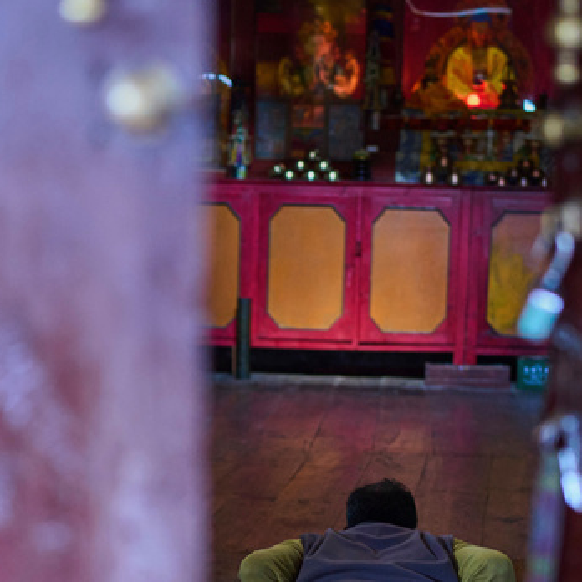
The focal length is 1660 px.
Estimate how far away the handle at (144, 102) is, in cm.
94.6
